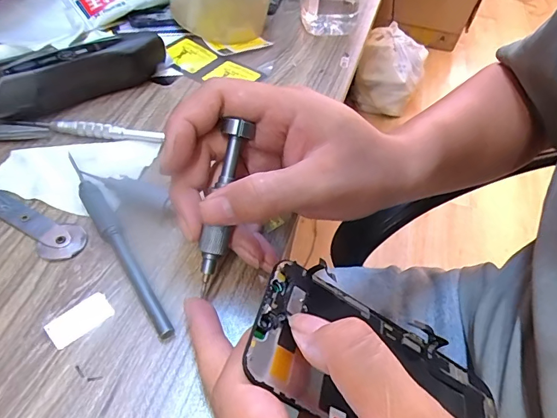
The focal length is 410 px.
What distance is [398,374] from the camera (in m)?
0.148

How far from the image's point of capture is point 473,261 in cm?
125.2

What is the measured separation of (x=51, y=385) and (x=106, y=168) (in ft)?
0.496

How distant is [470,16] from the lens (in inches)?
74.05

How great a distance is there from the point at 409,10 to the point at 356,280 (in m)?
1.639

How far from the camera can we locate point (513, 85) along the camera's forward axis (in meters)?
0.363

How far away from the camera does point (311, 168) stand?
21.0 cm

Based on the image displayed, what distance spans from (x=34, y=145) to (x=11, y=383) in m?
0.172

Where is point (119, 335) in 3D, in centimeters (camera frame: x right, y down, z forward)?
(-8.3, 6.6, 21.5)

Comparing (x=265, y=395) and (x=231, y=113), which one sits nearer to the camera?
(x=265, y=395)

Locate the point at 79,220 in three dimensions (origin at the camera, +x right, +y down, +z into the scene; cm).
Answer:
(-12.5, 0.7, 25.9)

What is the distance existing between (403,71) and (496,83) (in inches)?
45.16

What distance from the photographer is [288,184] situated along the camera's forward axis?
202 millimetres

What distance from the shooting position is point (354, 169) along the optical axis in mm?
217

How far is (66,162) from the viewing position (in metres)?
0.280

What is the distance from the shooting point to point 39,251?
241 millimetres

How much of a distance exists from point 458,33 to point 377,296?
185.8 centimetres

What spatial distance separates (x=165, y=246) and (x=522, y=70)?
31.3 cm

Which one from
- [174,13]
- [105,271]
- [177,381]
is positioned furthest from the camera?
[174,13]

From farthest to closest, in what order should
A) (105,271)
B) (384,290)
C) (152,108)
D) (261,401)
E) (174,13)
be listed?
(174,13)
(384,290)
(152,108)
(105,271)
(261,401)

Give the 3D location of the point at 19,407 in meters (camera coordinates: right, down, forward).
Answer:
(-0.119, 0.091, 0.189)

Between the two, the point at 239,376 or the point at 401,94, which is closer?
the point at 239,376

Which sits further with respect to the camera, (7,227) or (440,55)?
(440,55)
